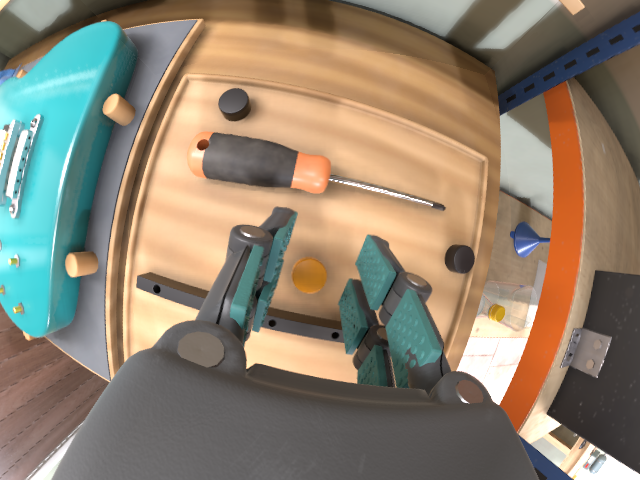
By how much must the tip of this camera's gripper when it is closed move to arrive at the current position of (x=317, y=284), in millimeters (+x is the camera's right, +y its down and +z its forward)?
(-1, 12, 39)

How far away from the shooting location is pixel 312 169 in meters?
0.155

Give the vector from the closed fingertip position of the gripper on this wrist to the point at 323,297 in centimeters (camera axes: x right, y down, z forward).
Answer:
(0.3, 2.5, 5.4)

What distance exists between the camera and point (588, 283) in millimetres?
128

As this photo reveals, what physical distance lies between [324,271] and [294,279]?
2.1 centimetres

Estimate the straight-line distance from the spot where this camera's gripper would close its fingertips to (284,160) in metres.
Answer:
0.077

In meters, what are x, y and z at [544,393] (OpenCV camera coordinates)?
(0.211, 0.144, 0.125)

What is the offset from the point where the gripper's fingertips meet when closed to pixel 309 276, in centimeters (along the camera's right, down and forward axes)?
(-0.7, 0.6, 3.9)

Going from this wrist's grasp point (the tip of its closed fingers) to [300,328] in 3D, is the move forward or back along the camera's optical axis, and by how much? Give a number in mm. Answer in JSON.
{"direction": "forward", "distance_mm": 33}

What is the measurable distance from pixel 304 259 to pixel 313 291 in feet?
0.076

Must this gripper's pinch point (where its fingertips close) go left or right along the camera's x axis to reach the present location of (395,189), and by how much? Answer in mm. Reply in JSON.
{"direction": "right", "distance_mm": 58}

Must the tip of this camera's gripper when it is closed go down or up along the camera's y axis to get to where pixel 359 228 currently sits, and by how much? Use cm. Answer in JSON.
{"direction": "up", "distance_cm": 2.8}

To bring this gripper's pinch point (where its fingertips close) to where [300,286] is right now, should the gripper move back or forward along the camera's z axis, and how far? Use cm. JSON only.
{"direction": "forward", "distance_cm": 3.8}

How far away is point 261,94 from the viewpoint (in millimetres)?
173

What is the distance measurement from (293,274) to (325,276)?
22mm

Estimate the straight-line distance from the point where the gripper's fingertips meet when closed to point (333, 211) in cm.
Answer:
6.8

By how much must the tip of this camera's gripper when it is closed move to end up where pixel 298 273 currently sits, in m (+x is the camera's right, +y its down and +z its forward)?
(-0.014, 0.004, 0.038)

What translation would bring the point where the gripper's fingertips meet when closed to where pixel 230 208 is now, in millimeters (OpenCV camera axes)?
(-67, -42, 45)

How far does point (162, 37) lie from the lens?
5.93 inches

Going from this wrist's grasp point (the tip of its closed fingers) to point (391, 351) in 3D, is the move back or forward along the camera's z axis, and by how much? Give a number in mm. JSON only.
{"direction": "back", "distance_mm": 50}
